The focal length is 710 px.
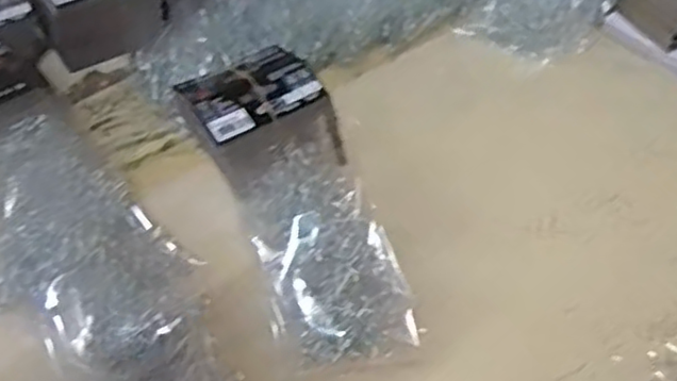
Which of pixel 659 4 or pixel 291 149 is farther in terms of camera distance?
pixel 659 4

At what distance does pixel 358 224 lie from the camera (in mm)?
516

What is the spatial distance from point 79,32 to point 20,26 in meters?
0.049

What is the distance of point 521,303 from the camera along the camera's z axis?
0.520 meters

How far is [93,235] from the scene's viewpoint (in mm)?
480

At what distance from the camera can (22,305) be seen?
0.458 meters

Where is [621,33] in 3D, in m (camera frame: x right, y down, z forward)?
(0.273, -0.152, 0.705)

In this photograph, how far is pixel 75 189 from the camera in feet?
1.622

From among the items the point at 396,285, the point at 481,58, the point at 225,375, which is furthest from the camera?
the point at 481,58

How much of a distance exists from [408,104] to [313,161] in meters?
0.131

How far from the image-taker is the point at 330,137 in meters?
0.544

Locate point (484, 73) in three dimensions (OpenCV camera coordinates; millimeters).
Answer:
(136, -109, 672)

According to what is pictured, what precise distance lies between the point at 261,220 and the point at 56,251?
14.2 cm

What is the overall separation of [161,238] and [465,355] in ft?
0.743

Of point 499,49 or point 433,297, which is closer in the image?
point 433,297

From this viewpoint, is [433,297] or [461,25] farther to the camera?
[461,25]

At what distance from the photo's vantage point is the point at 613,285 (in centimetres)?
53.7

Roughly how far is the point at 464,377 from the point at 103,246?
0.850 feet

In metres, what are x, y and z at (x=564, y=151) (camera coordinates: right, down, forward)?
(0.194, -0.033, 0.620)

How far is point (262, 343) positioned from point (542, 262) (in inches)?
8.84

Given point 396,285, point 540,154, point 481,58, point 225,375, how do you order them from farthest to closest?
point 481,58, point 540,154, point 396,285, point 225,375

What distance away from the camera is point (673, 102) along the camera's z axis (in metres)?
0.672

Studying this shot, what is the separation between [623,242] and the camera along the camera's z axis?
0.563 m
